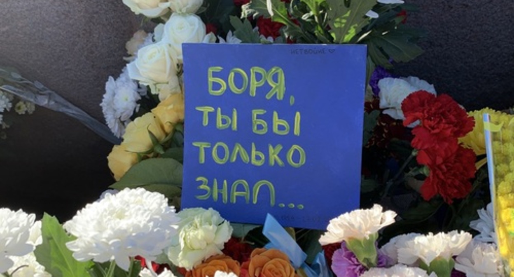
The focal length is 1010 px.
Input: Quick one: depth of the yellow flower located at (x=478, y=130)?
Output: 111.3 cm
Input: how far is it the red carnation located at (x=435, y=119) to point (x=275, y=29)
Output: 25.9 cm
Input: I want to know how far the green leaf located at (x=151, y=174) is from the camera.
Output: 113.8 cm
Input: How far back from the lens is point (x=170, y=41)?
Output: 116.0 cm
